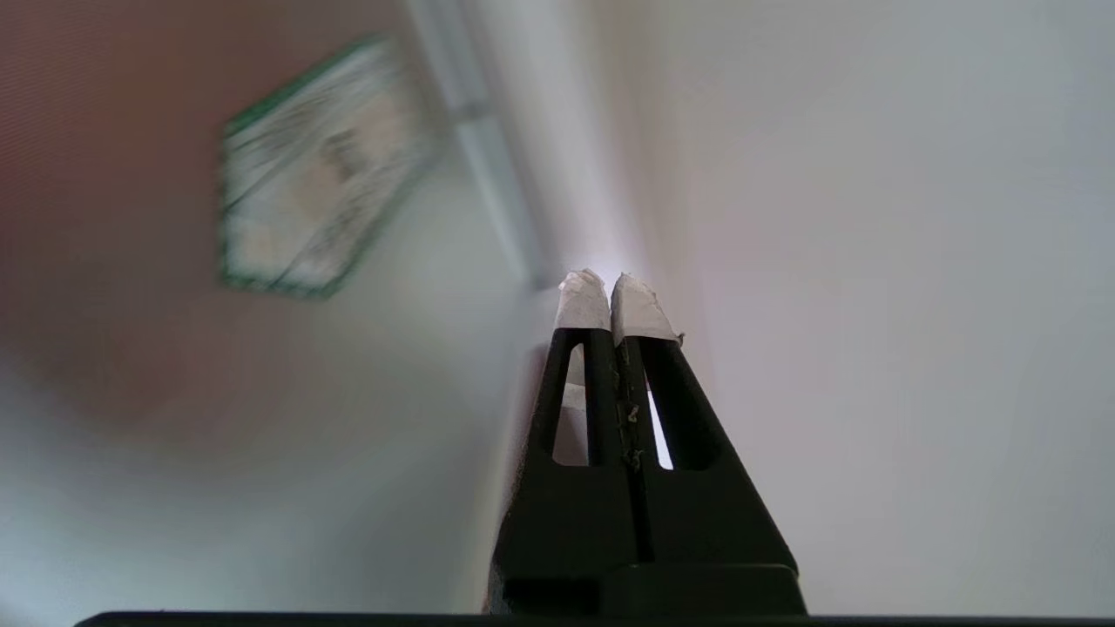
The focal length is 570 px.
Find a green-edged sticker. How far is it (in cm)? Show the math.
Pixel: (318, 165)
Edge pixels: (269, 96), (366, 249)
Apparent span = sqrt((366 - 269)^2 + (249 - 96)^2) = 181 px
Real span ≈ 14.4 cm
Distance = focal length * real span / apparent span = 570 * 14.4 / 181 = 45.3 cm
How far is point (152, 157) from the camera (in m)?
0.37
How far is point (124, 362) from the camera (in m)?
0.37
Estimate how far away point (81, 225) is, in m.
0.34
